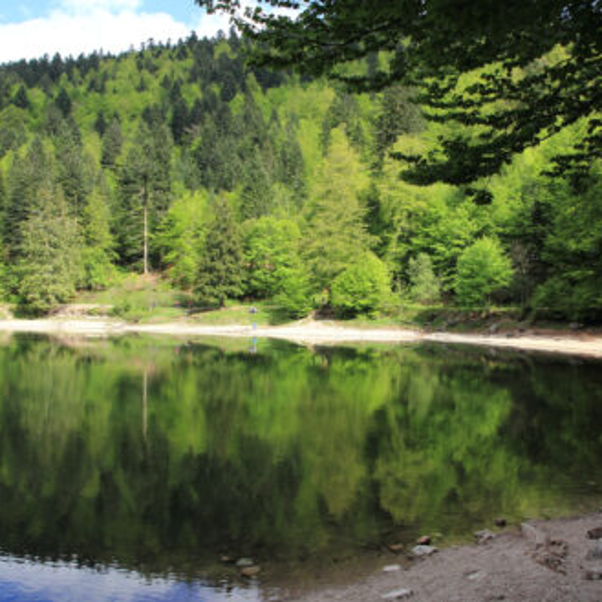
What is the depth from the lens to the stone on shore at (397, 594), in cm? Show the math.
Opposite edges: (382, 597), (412, 591)
True size across the view ~ 33.2 cm
Size in pixels = sqrt((412 - 382)**2 + (597 - 591)**2) = 31 px
Focal length ~ 620 px
Distance = focal length * true size / size in pixels = 620 * 33.2 / 31 = 664.0 cm
